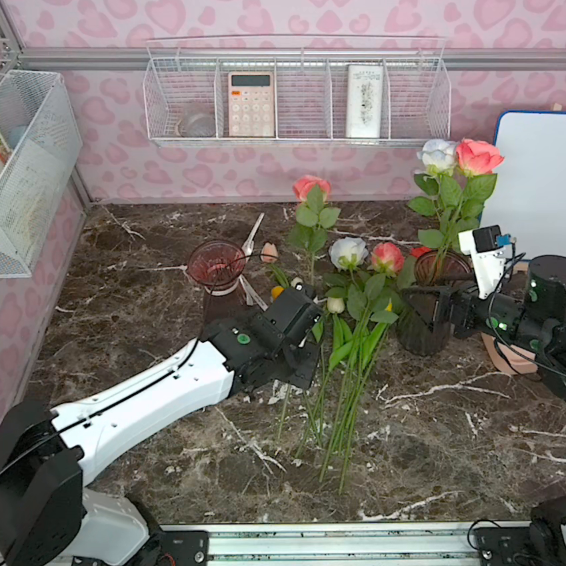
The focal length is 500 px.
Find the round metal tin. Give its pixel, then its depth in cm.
(197, 125), 95.0 cm
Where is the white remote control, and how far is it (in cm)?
(364, 83), 93.7 cm
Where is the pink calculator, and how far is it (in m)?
(251, 95), 0.955 m
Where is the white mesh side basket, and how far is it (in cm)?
(6, 233), 73.7 cm
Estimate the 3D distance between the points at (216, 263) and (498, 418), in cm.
57.3
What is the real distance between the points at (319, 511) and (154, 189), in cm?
82.6
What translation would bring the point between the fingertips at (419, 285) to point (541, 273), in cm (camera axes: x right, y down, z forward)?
10.0, -3.0, -16.8
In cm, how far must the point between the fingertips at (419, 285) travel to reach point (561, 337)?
21.4
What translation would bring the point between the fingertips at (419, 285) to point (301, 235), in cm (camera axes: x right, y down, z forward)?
-17.2, -7.6, 18.5
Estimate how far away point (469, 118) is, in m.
1.11
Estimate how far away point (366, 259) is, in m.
1.08
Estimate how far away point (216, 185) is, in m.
1.25
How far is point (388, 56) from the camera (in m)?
0.94
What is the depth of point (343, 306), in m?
1.00
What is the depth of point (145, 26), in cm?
94.5
